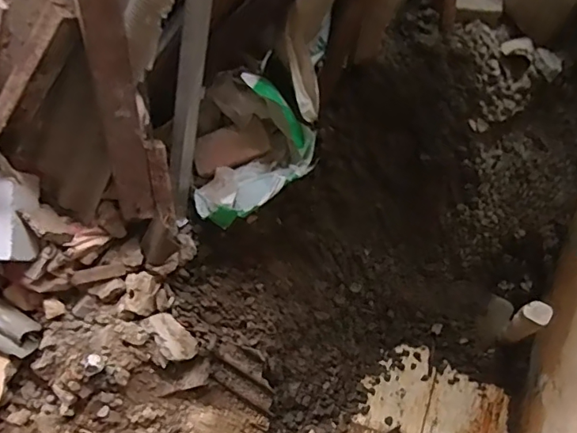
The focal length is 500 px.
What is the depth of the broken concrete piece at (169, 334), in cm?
127.1
